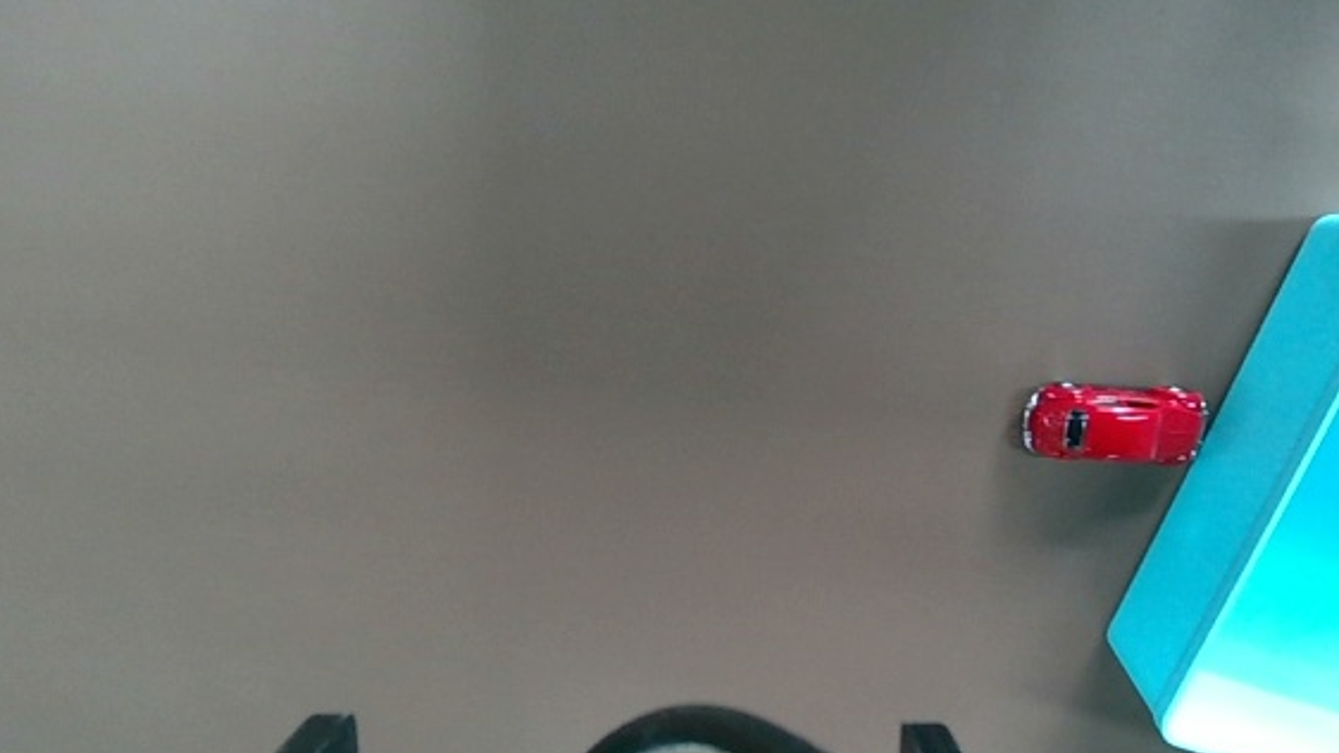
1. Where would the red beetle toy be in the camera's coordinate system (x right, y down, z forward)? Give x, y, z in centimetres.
(22.1, 1.1, 53.5)
